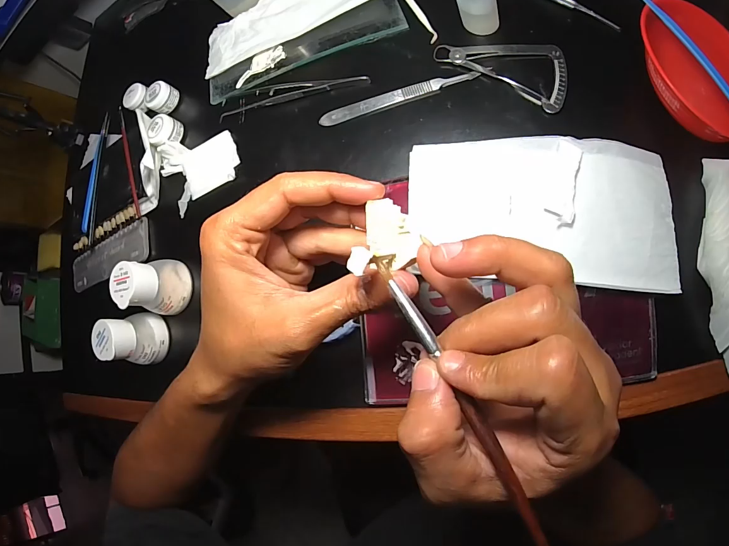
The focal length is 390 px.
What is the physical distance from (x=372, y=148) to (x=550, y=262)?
180 mm

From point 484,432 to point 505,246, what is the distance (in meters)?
0.067

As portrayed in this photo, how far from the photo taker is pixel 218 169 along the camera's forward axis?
319mm

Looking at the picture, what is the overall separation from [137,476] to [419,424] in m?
0.255

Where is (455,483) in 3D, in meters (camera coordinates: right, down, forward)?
(0.038, 0.077, 0.128)

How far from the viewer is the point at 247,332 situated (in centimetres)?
17.9

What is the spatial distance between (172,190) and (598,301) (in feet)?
1.205

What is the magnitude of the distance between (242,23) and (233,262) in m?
0.294

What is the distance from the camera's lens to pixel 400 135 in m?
0.270

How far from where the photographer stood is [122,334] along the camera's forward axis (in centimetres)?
27.4

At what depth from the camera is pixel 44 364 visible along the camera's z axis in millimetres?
788

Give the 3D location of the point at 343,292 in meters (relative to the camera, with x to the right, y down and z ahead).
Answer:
(-0.010, 0.009, 0.179)

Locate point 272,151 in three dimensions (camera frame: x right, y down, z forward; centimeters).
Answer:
(-7.3, -10.2, 30.6)

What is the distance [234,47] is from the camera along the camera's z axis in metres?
0.323

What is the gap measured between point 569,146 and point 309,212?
0.173m

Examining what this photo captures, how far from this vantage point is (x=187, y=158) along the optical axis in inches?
12.97

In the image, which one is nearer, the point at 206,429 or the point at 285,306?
the point at 285,306

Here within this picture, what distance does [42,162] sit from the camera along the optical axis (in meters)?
0.623

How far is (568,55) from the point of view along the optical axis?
229 millimetres
